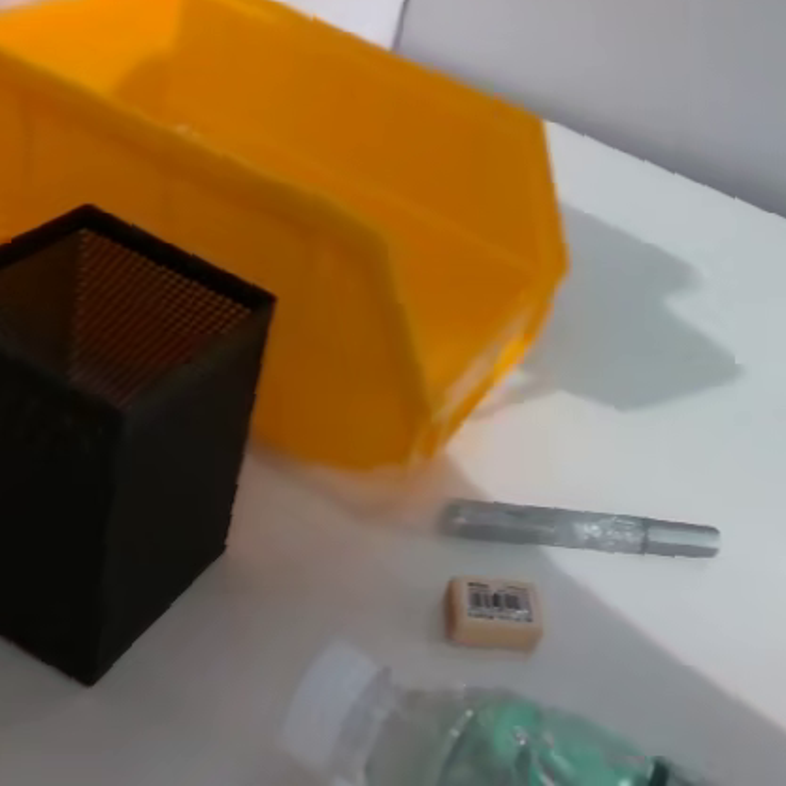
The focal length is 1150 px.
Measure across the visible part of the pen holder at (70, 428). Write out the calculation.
Real span ≈ 13.5 cm
Edge pixels: (18, 646), (110, 214)
Span in pixels = √((110 − 18)² + (646 − 214)²) = 442 px
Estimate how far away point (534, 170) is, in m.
0.495
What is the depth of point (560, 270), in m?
0.512
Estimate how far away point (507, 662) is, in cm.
39.9
